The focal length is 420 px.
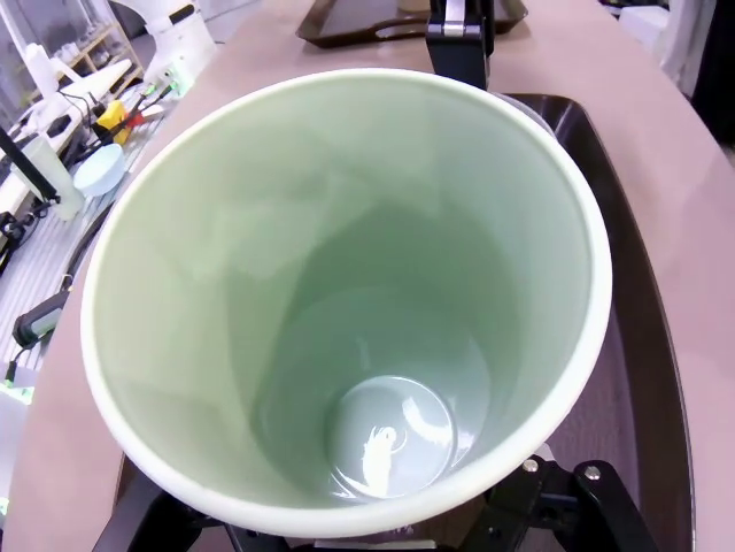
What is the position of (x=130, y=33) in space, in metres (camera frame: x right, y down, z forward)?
(-2.915, -3.026, 3.769)

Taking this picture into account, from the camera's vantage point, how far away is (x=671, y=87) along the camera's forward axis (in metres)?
0.325

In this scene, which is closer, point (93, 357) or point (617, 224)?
point (93, 357)

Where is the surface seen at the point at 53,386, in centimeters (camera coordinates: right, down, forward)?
(-25.6, 8.2, 25.8)

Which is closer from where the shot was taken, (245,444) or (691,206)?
(245,444)

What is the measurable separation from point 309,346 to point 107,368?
94 mm

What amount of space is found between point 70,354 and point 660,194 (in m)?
0.477

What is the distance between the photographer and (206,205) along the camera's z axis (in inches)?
4.37

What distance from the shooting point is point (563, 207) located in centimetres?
8.3

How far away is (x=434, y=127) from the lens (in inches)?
4.22

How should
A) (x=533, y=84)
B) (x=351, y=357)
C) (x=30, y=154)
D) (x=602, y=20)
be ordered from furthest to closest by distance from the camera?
(x=30, y=154)
(x=602, y=20)
(x=533, y=84)
(x=351, y=357)

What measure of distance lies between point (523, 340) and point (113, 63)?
3597mm

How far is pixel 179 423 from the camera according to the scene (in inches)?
3.34

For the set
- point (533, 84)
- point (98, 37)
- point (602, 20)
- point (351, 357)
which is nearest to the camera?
point (351, 357)

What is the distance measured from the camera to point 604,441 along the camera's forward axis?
0.574 feet

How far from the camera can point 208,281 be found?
0.117m

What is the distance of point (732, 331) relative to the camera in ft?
0.619

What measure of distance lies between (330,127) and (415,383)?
0.380ft

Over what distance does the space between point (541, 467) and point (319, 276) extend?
9.6cm

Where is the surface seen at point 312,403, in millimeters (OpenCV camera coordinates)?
(-25, 49, 168)

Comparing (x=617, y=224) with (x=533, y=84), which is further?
(x=533, y=84)

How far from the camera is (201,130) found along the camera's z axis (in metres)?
0.102
